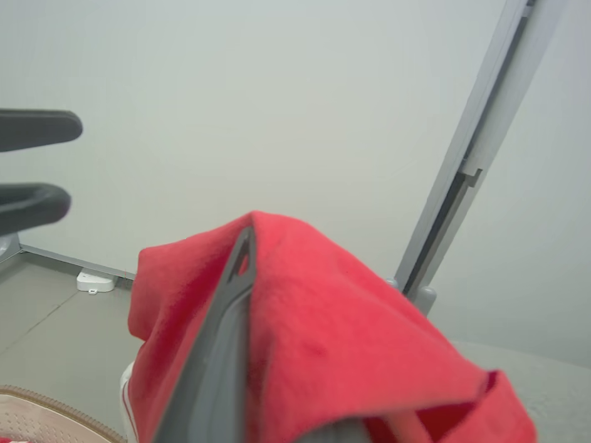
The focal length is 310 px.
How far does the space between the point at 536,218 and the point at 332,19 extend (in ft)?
1.65

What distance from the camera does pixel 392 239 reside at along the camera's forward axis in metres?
0.64

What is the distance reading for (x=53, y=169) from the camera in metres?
0.64

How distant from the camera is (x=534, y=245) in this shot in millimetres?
610

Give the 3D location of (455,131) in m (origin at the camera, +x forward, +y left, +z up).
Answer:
(0.541, -0.268, 0.152)

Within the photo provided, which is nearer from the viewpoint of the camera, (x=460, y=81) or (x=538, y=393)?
(x=538, y=393)

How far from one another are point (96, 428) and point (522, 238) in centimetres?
76.4

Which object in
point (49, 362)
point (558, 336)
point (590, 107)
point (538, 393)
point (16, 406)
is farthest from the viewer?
point (558, 336)

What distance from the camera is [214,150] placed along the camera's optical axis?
1.941ft

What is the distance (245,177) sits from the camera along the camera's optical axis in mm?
610

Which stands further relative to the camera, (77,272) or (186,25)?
(77,272)

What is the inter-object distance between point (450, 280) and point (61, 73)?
2.933 feet

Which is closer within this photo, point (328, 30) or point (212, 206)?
point (328, 30)

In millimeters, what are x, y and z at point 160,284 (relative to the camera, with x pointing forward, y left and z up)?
(114, 52, -24)

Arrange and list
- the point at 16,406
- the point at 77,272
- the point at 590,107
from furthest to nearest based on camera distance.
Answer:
the point at 77,272
the point at 590,107
the point at 16,406

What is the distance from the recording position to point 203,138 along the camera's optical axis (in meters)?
0.58

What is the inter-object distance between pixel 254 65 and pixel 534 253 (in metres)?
0.63

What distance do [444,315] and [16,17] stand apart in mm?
1070

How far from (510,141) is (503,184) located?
76 millimetres

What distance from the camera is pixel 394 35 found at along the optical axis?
48.8cm

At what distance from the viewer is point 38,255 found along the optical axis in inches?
32.87

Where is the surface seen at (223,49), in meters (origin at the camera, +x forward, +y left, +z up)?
(0.515, 0.124, 0.297)

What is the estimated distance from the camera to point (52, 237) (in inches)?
28.72
